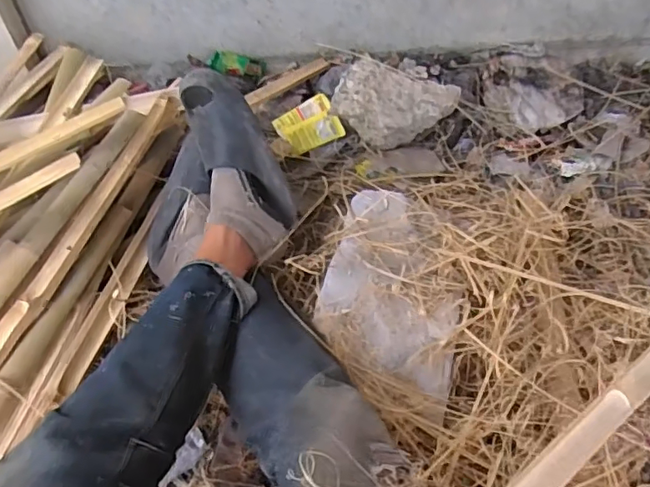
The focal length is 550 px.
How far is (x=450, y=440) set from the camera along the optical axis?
66.9cm

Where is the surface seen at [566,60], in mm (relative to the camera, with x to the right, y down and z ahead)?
(538, -407, 1224)

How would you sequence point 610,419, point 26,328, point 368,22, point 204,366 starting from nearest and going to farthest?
1. point 610,419
2. point 204,366
3. point 26,328
4. point 368,22

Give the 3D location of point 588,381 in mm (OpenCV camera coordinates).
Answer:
(339, 177, 708)

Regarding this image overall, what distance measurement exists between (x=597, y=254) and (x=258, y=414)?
0.597 m

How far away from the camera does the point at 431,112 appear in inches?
41.02

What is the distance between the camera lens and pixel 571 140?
1.084 meters

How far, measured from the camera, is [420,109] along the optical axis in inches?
41.09

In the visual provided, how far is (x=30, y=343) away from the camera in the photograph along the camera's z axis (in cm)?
74.2

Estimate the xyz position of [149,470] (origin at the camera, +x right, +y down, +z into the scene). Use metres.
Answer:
(-0.171, 0.222, 0.538)

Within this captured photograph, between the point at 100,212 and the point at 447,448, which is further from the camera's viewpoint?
the point at 100,212

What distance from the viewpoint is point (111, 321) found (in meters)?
0.797

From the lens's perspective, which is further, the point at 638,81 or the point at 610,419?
the point at 638,81

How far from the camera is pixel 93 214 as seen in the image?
0.824 meters

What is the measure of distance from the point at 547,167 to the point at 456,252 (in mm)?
391

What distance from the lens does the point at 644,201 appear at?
968mm

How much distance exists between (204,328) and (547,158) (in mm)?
737

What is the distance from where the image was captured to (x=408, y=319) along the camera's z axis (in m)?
0.739

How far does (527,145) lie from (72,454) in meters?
0.926

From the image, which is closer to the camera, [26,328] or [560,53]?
[26,328]

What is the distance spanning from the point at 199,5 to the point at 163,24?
88mm

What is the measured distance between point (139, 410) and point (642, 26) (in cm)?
123.5

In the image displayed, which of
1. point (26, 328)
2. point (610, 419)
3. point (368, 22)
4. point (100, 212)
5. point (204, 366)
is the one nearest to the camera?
point (610, 419)
